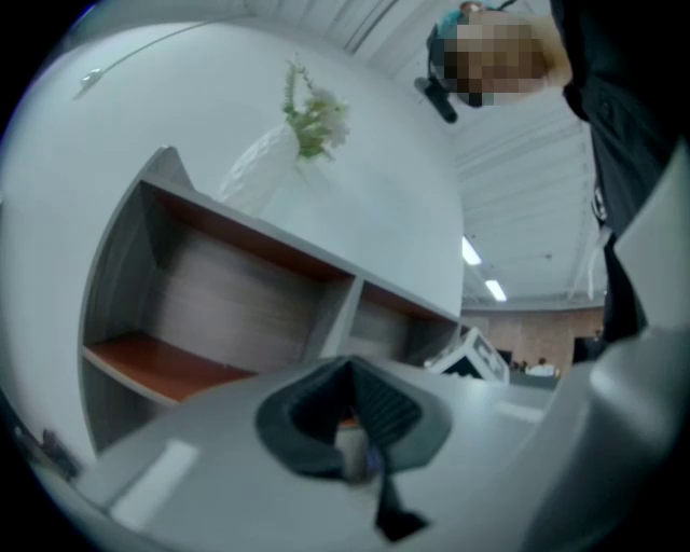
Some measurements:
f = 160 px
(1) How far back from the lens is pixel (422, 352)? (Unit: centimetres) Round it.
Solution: 39 cm
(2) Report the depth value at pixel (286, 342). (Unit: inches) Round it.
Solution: 11 in
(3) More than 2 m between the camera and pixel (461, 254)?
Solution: no
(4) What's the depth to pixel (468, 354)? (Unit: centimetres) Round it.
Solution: 11 cm
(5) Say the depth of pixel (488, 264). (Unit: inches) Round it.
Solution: 103 in
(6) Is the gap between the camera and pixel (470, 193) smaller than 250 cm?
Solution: yes
